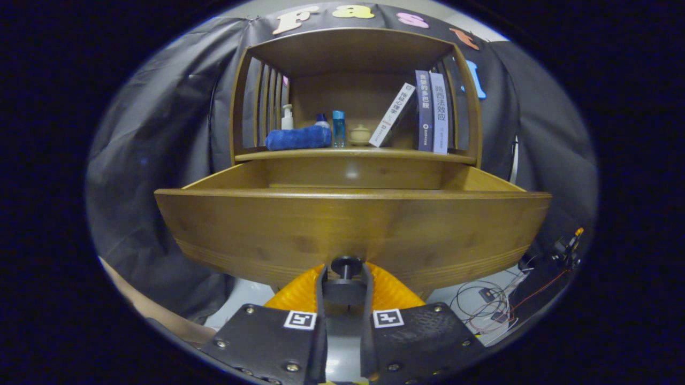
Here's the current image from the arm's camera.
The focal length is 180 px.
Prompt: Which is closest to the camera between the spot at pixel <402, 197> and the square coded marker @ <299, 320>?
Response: The square coded marker @ <299, 320>

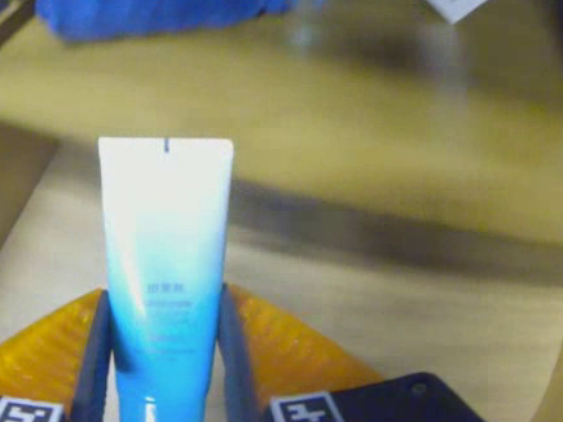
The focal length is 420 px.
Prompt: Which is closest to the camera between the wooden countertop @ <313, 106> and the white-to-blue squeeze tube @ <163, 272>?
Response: The white-to-blue squeeze tube

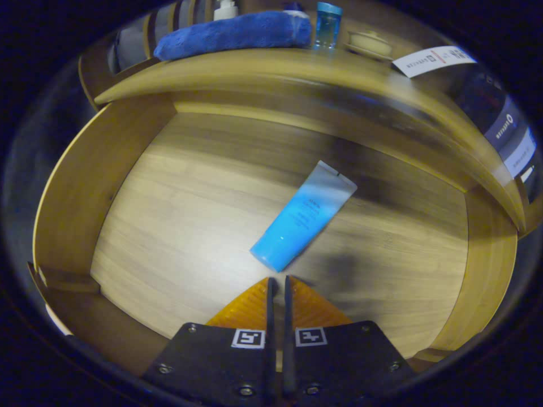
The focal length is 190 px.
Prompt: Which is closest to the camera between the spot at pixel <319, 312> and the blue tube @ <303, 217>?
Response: The spot at pixel <319, 312>

